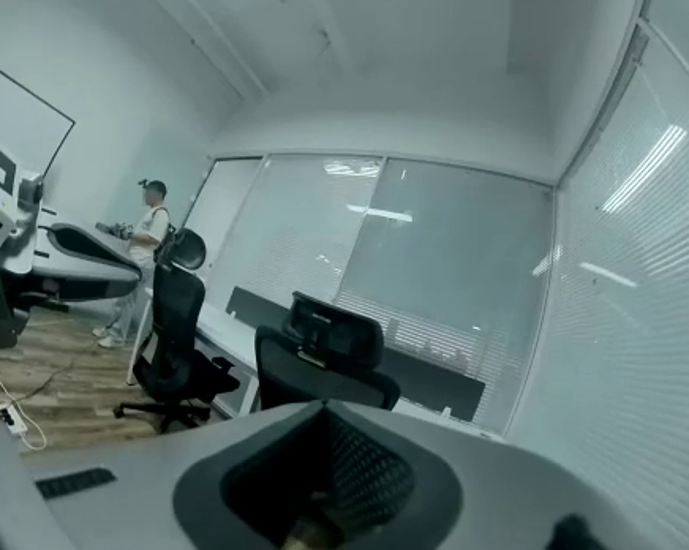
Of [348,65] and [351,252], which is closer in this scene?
[351,252]

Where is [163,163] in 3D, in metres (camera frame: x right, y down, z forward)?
(-2.095, -1.346, 2.220)

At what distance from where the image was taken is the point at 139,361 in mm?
1032

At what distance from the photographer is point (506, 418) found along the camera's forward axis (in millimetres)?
1109

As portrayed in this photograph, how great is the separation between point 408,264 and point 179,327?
4.629 feet

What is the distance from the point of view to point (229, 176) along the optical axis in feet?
8.284

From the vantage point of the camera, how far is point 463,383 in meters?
1.237

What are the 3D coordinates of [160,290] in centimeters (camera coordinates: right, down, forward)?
(-99.2, 7.3, 107.3)

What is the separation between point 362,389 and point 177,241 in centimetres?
113.4

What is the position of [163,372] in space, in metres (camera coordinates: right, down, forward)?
(-0.965, 0.519, 1.012)

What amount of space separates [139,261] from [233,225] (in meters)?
0.995

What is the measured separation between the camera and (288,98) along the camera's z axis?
2572mm

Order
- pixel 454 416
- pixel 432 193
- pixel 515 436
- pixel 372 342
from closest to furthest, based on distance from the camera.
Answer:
pixel 372 342
pixel 515 436
pixel 454 416
pixel 432 193

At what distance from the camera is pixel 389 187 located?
1.774 meters

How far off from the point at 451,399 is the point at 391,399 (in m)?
0.835

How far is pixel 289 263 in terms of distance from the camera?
186.1 cm

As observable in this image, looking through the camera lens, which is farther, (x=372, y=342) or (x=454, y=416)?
(x=454, y=416)

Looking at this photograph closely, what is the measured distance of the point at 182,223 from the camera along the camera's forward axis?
103.10 inches

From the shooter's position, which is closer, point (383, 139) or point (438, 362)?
point (438, 362)

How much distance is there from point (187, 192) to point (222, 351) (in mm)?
2519

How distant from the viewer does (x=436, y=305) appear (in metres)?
1.432

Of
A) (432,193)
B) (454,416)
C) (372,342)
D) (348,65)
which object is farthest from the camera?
(348,65)

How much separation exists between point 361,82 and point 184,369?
3055 mm
